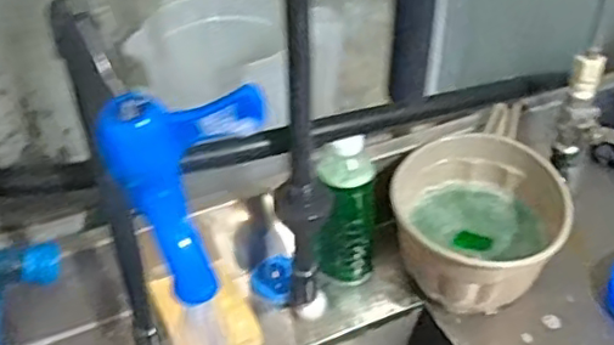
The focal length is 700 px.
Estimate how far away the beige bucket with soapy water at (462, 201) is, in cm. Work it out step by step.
Endpoints: (404, 269), (563, 178)
True span ≈ 19.1 cm
Span in pixels = √((563 − 404)² + (269 − 178)²) = 183 px
Distance from the camera = focal length × true span / span in pixels = 700 × 19.1 / 183 = 73.1 cm
